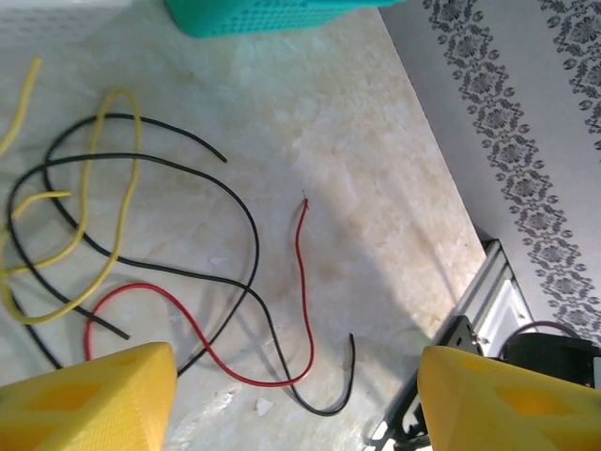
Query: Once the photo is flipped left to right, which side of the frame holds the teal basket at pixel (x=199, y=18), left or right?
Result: right
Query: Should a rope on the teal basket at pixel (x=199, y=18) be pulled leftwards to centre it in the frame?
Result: no
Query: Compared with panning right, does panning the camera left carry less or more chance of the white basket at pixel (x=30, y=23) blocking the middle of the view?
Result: more
